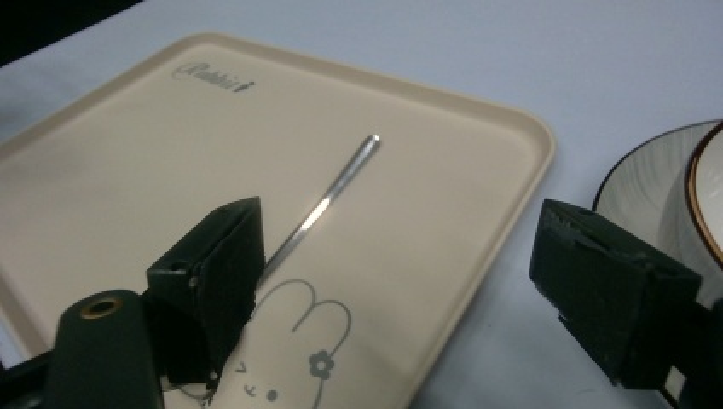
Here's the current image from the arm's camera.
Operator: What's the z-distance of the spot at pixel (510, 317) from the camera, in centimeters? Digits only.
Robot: 16.2
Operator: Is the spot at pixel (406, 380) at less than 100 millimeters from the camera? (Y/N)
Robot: N
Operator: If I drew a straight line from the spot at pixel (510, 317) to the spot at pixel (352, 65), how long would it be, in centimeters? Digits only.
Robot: 22.0
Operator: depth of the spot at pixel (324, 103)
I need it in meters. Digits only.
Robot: 0.287
